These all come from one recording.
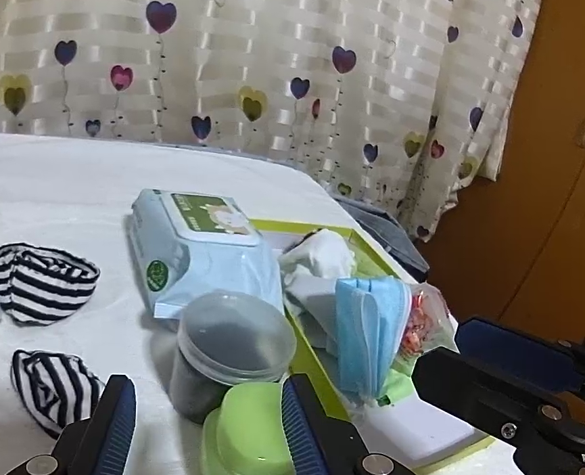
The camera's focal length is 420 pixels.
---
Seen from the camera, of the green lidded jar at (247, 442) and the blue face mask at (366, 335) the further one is the blue face mask.
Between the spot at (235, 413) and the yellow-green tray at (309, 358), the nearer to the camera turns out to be the spot at (235, 413).
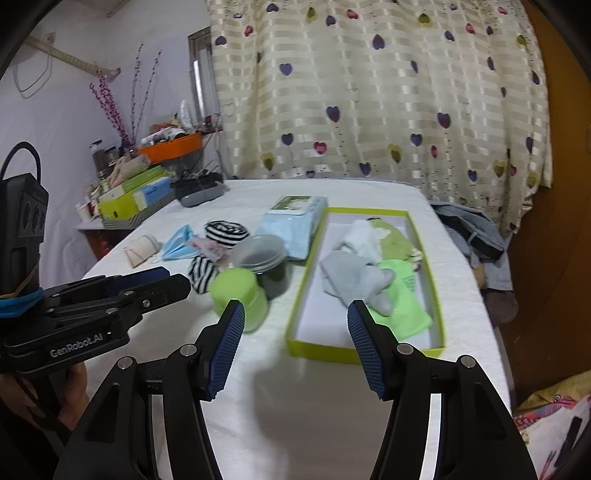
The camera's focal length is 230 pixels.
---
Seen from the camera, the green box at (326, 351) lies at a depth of 18.9 cm.
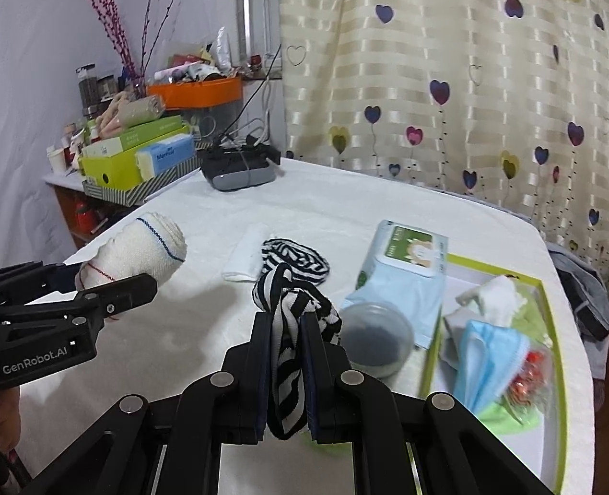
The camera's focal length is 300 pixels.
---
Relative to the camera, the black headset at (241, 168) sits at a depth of 54.1 cm.
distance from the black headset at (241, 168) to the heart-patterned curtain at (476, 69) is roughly 57.9 cm
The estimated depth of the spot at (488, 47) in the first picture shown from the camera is 92.1 cm.
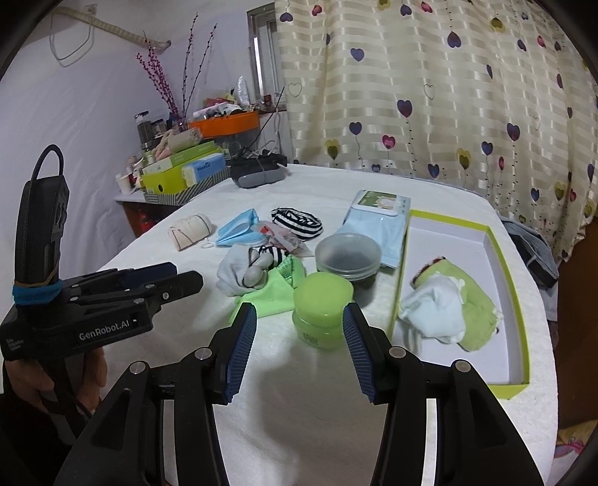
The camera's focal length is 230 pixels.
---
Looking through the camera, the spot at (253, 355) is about 20.7 cm away.
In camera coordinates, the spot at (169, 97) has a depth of 81.5 cm.
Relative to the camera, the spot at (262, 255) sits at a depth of 24.7 cm.
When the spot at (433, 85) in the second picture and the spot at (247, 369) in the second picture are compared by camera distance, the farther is the spot at (433, 85) in the second picture.
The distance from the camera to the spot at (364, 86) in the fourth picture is 58.7 cm.
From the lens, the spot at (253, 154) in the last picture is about 58.6 cm away.
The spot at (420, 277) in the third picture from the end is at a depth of 26.5 cm.
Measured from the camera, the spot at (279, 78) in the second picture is 63.2 cm away.
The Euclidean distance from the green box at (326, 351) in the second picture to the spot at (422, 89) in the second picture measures 83.1 cm.
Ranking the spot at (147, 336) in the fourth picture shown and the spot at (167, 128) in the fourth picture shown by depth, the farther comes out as the spot at (167, 128) in the fourth picture shown.
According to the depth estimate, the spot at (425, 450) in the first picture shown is 27.1 cm from the camera.
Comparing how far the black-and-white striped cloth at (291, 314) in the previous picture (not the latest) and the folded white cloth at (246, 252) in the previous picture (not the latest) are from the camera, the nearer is the black-and-white striped cloth.
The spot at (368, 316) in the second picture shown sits 9.8 cm from the camera.
